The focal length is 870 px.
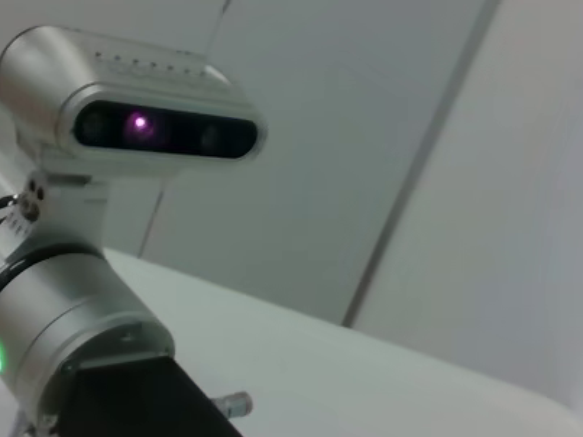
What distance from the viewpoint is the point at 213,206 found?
4.197 feet

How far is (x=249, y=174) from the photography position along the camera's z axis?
1263 mm

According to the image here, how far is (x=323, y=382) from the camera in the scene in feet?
2.132

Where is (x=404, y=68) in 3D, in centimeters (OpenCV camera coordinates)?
(15.3, -20.4, 121.7)

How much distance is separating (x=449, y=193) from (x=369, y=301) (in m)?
0.246

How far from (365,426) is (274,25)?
721mm

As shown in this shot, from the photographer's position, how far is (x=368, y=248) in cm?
129.7

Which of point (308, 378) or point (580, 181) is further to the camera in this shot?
point (580, 181)

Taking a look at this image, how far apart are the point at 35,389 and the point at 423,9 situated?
98.7 cm

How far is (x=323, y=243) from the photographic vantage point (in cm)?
129.5

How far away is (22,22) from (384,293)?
0.624m

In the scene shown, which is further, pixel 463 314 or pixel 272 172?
pixel 272 172

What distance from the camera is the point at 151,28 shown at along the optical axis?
1.203 metres

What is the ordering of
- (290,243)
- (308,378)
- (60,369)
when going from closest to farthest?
(60,369) → (308,378) → (290,243)

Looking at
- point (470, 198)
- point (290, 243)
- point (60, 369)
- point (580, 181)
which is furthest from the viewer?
point (290, 243)

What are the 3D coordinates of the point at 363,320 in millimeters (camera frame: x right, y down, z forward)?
(108, 152, 1301)

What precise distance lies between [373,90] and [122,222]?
0.412 meters

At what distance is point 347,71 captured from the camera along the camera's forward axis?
1.219 meters

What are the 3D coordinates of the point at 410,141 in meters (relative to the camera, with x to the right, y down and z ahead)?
(0.166, -0.108, 1.246)

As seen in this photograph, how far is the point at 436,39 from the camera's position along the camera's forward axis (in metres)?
1.205

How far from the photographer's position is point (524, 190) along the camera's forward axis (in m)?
0.929

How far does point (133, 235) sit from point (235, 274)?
6.40 inches

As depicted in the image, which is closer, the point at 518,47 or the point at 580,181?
the point at 580,181
